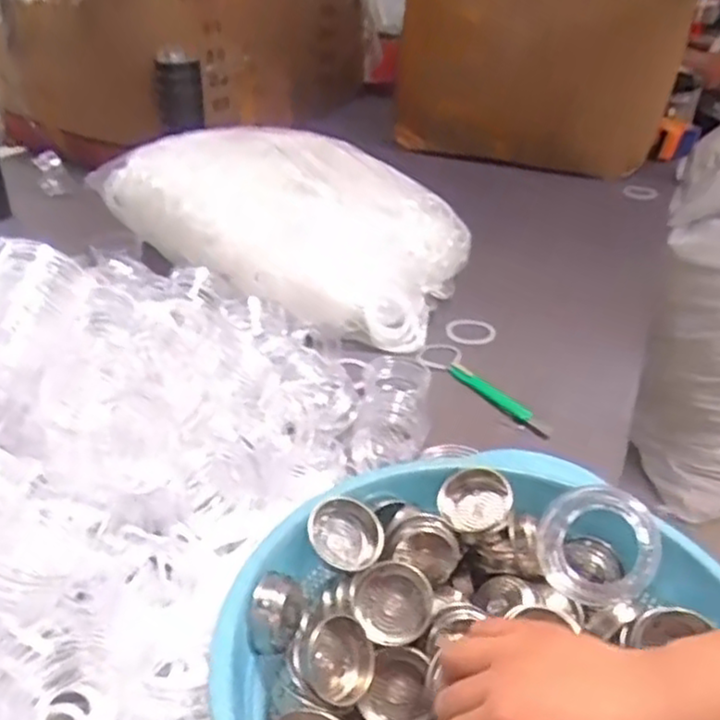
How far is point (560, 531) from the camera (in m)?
0.416
